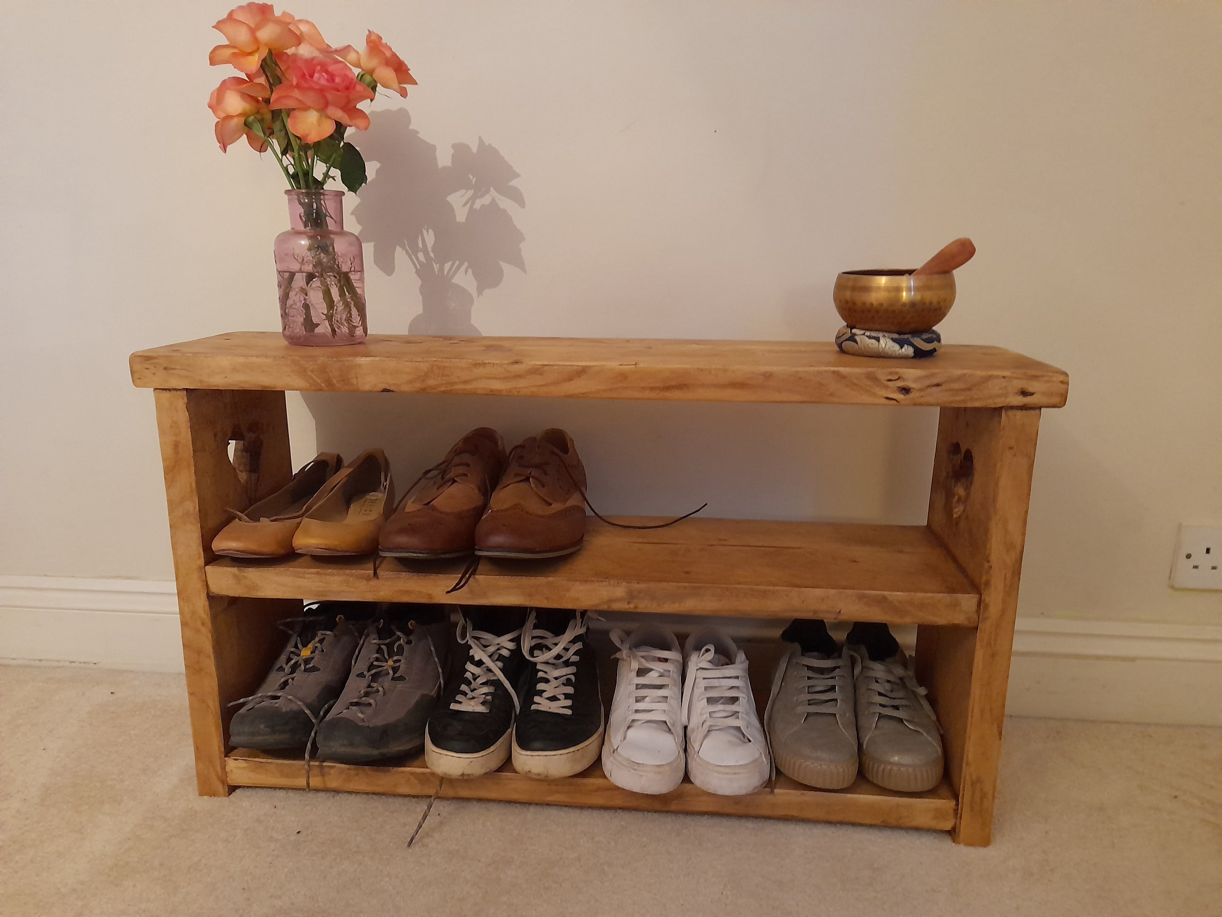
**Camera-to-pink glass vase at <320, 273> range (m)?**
1.19 metres

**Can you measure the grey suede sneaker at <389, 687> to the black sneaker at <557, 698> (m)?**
0.20 metres

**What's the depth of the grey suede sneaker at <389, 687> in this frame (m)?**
1.21 metres

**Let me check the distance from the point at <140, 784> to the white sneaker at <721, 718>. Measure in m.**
0.71 metres

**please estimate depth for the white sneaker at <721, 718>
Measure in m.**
1.18 metres

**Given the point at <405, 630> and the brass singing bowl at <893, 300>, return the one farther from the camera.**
the point at <405, 630>

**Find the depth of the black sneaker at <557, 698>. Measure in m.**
1.20 metres

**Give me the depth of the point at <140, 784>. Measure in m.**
1.24 metres

